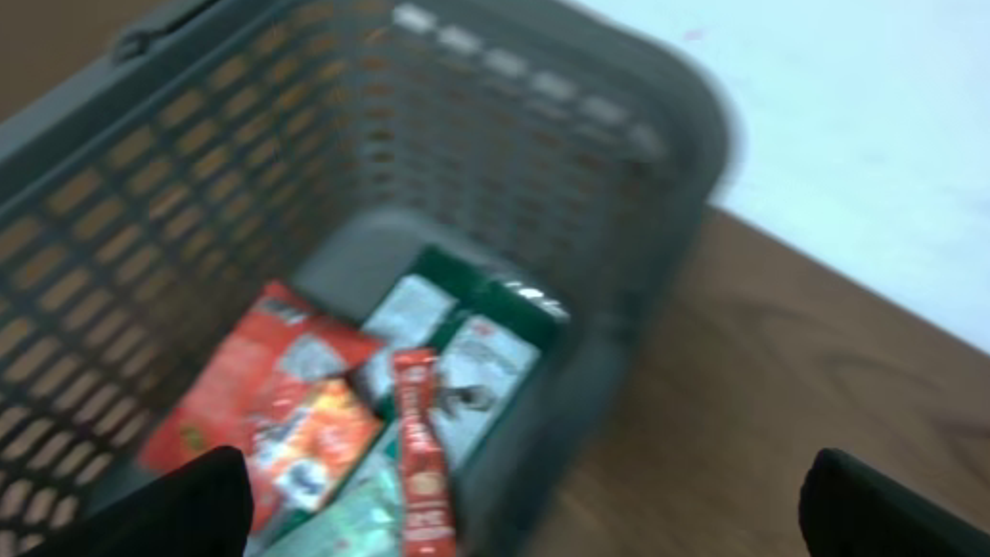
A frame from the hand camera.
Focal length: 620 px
**Question:** Which way in the onboard image, up or down, gets the tool pointing at the red snack packet seen at (x=429, y=536)?
**Answer:** down

**Question:** left or right to line up w/ the red snack packet seen at (x=429, y=536)?
**Answer:** left

**Question:** I need the approach-axis distance from the fingertips to the red snack packet seen at (x=429, y=536). [cm] Round it.
**Answer:** 21

